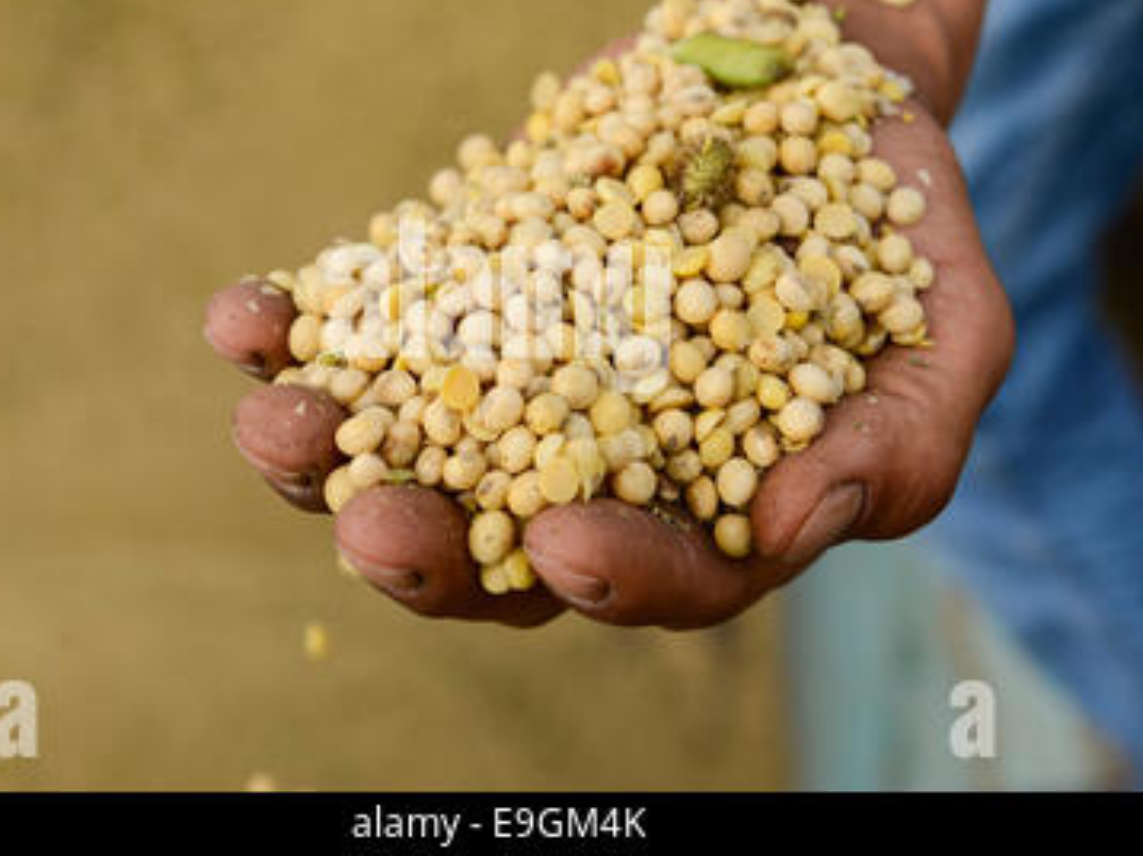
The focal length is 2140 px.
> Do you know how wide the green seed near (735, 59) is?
10 millimeters
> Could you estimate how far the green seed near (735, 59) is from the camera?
440 millimeters
